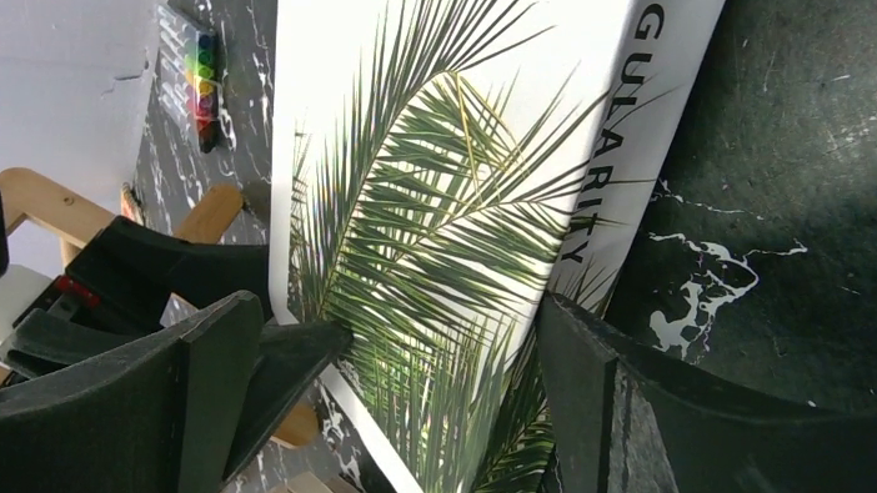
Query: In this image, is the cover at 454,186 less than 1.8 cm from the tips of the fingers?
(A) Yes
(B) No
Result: (B) No
